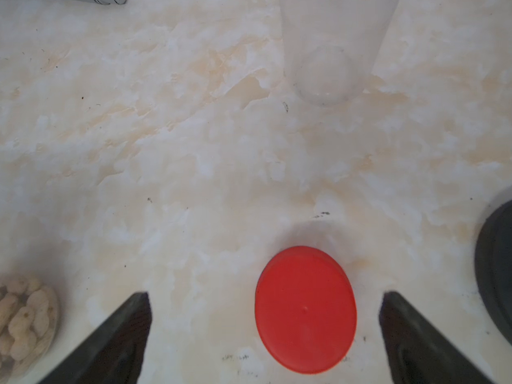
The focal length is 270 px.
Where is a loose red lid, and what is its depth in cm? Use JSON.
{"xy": [305, 310], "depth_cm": 17.6}
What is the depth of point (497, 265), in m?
0.18
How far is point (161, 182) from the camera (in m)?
0.24
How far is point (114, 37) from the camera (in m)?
0.30
